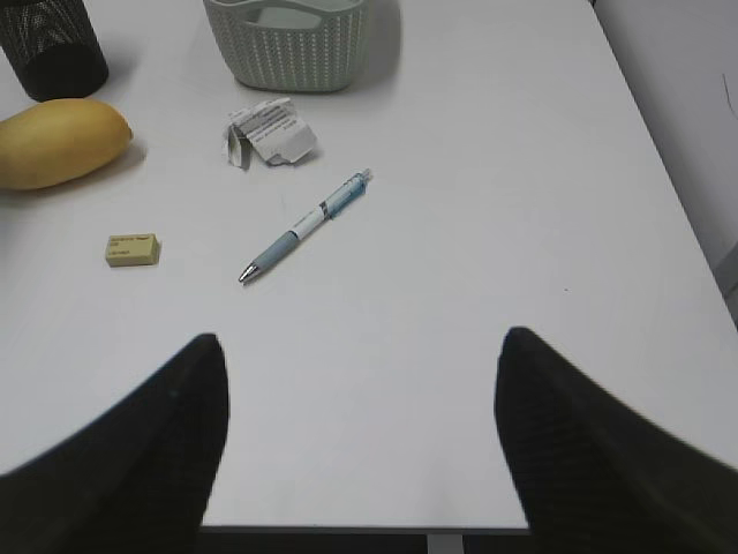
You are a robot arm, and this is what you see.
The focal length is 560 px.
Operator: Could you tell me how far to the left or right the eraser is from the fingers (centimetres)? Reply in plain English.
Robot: About 16.0 cm to the left.
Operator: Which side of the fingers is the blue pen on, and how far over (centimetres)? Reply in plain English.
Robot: Probably 3.9 cm to the left.
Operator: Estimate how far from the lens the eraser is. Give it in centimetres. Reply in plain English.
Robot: Looks like 40.3 cm.
